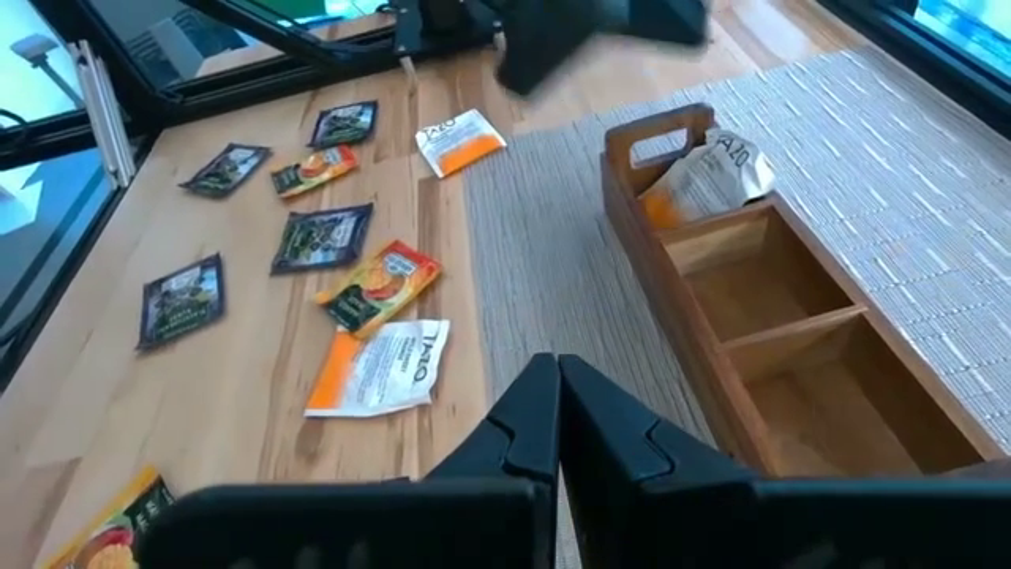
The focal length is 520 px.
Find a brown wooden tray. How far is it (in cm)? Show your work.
Position in the image: (826, 402)
Edge pixels: (694, 388), (838, 265)
Size in the image = sqrt((838 - 694)^2 + (388 - 265)^2) = 189 px
Real size ≈ 9.0 cm
Depth = focal length * real size / size in the image = 520 * 9.0 / 189 = 24.8 cm
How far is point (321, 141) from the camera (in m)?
0.50
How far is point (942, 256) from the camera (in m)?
0.29
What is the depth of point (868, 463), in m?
0.23
